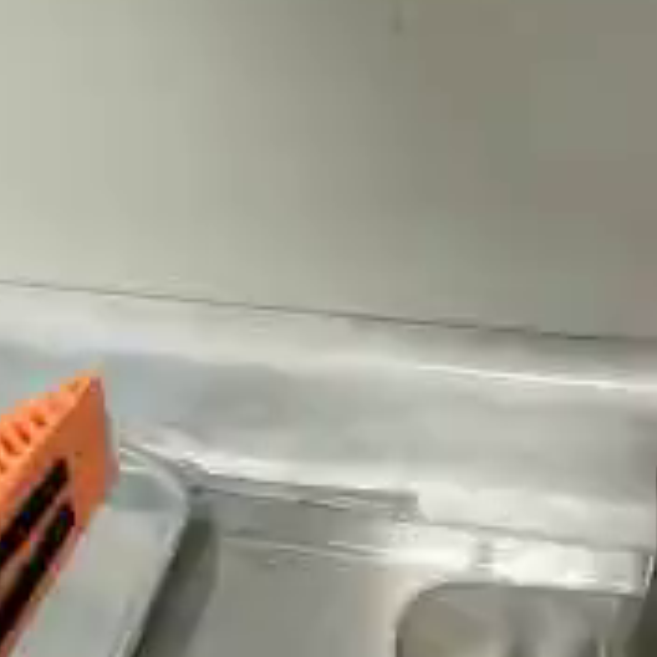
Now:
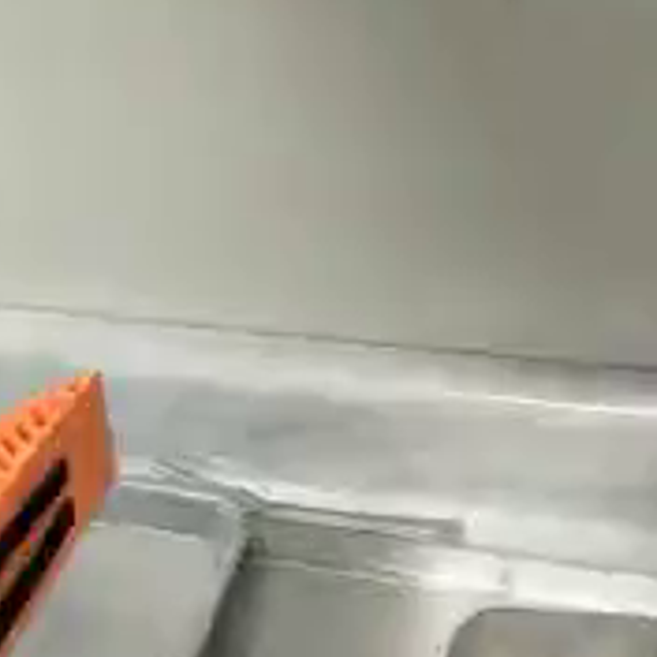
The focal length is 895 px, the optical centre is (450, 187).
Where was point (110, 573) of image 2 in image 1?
hidden
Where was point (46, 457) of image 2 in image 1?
on the gripper
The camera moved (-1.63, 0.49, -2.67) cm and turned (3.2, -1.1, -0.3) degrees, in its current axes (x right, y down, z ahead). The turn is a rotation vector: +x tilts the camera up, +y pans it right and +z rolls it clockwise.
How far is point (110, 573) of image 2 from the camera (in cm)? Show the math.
Match in image 1: hidden, so can't triangulate
Depth ≈ 47.9 cm
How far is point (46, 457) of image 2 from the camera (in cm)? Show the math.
Match in image 1: it moves with the camera, so can't triangulate
Depth ≈ 15.4 cm
